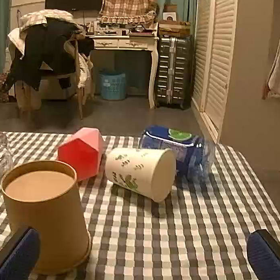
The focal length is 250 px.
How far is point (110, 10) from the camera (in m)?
2.239
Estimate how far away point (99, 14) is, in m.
2.306
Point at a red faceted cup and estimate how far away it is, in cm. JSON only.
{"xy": [82, 157], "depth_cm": 34.7}
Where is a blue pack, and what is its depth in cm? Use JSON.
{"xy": [177, 150], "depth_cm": 35.5}
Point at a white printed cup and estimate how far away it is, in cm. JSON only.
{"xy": [143, 173], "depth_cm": 30.5}
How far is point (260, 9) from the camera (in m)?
1.001
